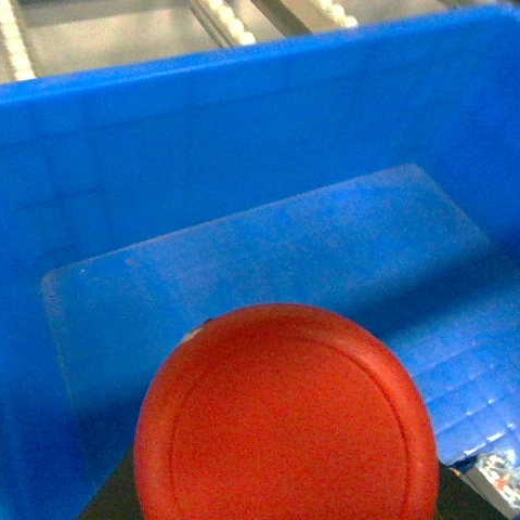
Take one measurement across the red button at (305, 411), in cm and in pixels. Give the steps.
True size ≈ 4.3 cm
Edge pixels: (140, 411), (427, 411)
Size in pixels = 427 − 140 = 287 px
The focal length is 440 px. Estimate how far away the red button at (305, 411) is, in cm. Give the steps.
Distance = focal length × true size / size in pixels = 440 × 4.3 / 287 = 6.6 cm
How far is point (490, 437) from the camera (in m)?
0.311
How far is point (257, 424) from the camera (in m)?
0.063
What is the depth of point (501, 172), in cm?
37.5
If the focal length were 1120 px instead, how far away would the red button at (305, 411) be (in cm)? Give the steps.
Distance = focal length × true size / size in pixels = 1120 × 4.3 / 287 = 16.8 cm
